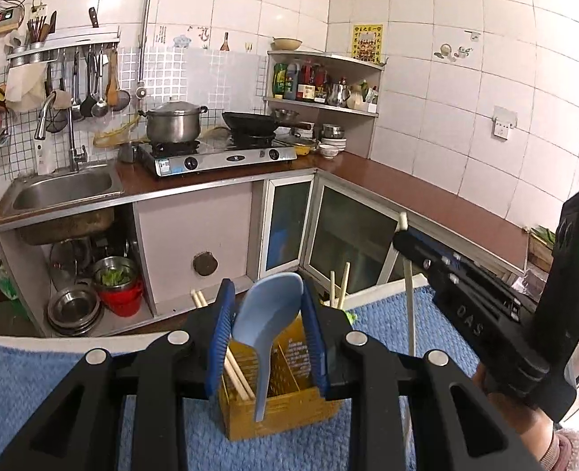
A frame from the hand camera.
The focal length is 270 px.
Input: Can you tell if the point at (268,335) is closer to the camera than the point at (345,122)? Reply YES or NO.
Output: YES
Input: Can you tell if the point at (423,139) is closer to the camera than the point at (190,216)? Reply YES or NO.
Output: NO
Input: Can you tell if the point at (291,56) is closer to the camera than the point at (46,280)? Reply YES or NO.
Output: NO
Input: depth from camera for the point at (76,311)
Output: 954mm
